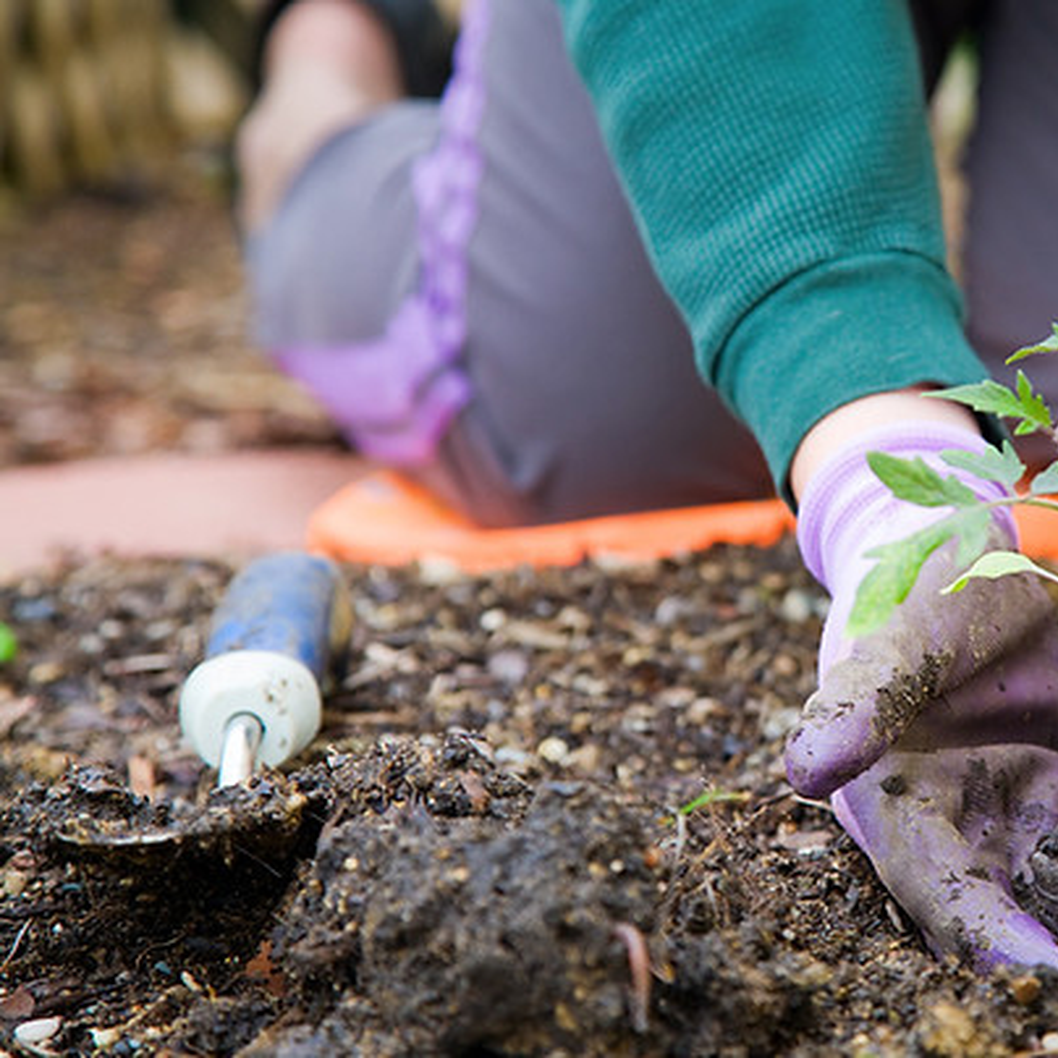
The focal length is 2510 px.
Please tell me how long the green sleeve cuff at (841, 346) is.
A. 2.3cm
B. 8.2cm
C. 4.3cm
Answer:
B
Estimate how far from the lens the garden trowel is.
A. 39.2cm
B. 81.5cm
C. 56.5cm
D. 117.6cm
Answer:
B
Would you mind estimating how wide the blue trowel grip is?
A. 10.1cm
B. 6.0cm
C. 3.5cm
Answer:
C
